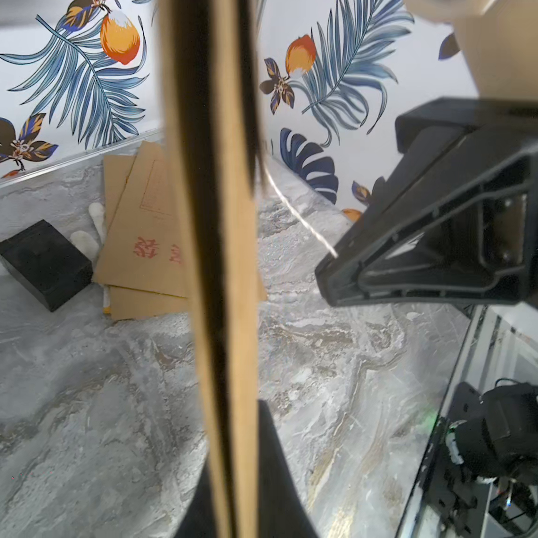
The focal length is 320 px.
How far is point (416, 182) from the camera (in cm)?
12.1
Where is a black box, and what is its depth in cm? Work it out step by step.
Pixel: (43, 264)
Endpoints: (16, 233), (76, 293)
Size in pixels = sqrt((76 - 16)^2 + (293 - 233)^2) = 85 px
Real size: about 10.9 cm
Distance = focal length * real size / size in pixels = 320 * 10.9 / 85 = 41.0 cm
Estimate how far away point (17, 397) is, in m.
0.354
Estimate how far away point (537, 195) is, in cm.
11.1
